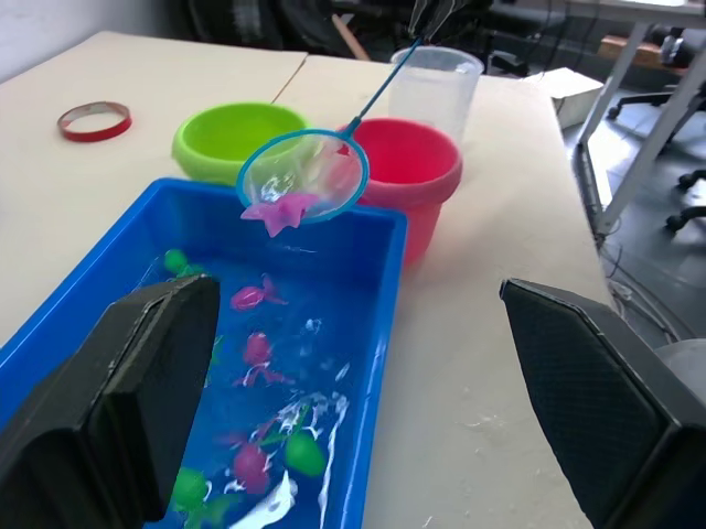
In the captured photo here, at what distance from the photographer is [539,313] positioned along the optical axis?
8.3cm

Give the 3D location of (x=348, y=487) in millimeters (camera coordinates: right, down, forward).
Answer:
(-1, 91, 177)

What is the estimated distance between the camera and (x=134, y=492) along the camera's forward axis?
6.3cm

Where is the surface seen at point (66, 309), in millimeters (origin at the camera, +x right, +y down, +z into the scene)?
(-158, 24, 241)

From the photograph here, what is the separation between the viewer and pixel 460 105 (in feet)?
1.650

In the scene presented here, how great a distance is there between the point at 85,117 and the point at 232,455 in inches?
21.15

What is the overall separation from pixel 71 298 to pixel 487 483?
258 mm

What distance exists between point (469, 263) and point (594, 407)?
319 millimetres

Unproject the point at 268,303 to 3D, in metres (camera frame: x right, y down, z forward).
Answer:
(-0.058, 0.027, 0.308)

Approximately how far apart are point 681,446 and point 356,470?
0.481 feet

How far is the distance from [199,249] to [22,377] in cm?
13.9

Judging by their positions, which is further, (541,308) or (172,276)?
(172,276)

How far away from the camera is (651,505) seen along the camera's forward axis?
5.9cm

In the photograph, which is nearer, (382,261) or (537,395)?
(537,395)

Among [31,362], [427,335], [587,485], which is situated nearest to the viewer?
[587,485]

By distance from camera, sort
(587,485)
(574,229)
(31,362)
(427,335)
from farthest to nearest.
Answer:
1. (574,229)
2. (427,335)
3. (31,362)
4. (587,485)

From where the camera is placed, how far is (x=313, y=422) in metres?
0.249

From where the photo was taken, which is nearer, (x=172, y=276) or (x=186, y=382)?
(x=186, y=382)

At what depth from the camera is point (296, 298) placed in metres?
0.313

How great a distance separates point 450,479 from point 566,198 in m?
0.346

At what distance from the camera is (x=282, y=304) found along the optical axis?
308 millimetres

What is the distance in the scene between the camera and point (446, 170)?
365 millimetres

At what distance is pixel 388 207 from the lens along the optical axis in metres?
0.296
